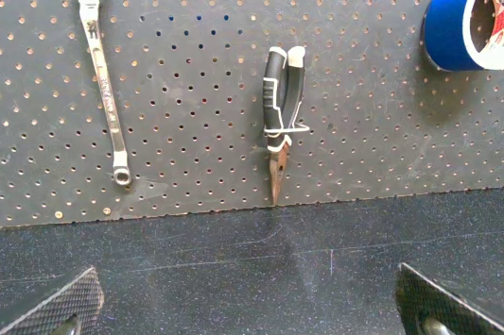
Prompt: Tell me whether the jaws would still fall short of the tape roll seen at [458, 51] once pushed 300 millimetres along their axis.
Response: no

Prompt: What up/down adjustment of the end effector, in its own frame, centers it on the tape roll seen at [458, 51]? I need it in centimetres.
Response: up by 4.6 centimetres

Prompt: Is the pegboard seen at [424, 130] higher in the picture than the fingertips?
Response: yes

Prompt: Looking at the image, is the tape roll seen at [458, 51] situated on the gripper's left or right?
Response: right

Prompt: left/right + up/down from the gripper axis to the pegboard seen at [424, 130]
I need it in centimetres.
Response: right by 19.9 centimetres, down by 4.5 centimetres

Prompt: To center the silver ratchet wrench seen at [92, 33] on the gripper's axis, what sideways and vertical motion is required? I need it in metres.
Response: left by 0.143 metres, up by 0.063 metres

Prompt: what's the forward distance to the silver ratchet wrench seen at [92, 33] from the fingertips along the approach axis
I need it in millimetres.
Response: around 210 millimetres

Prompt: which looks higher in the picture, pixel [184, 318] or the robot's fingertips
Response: the robot's fingertips

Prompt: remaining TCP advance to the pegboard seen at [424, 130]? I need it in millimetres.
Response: around 287 millimetres

